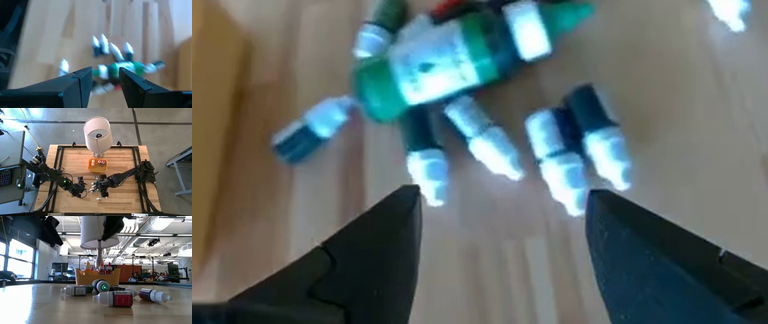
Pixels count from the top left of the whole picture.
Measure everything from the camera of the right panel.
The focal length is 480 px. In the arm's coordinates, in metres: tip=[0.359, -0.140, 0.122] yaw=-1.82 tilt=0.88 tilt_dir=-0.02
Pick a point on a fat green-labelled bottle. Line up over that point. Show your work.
Fat green-labelled bottle: pixel (452, 65)
Spot straight below the gripper: (565, 296)
Offset right in the image ≈ -0.042 m
Offset up in the image ≈ 0.104 m
Image right, in the arm's axes = (cos(yaw), sin(yaw)) = (cos(-1.82), sin(-1.82)) = (-0.247, -0.969)
Image up, in the arm's axes = (-sin(yaw), cos(yaw)) = (0.969, -0.247)
Move = offset right × image right + offset up × image up = -0.042 × (-0.247, -0.969) + 0.104 × (0.969, -0.247) = (0.111, 0.015) m
Target = tip + move = (0.359, -0.140) + (0.111, 0.015) = (0.470, -0.125) m
Distance to move = √(0.111² + 0.015²) = 0.112 m
Lined up already (within 0.02 m)? 0.112 ≥ 0.02, so no
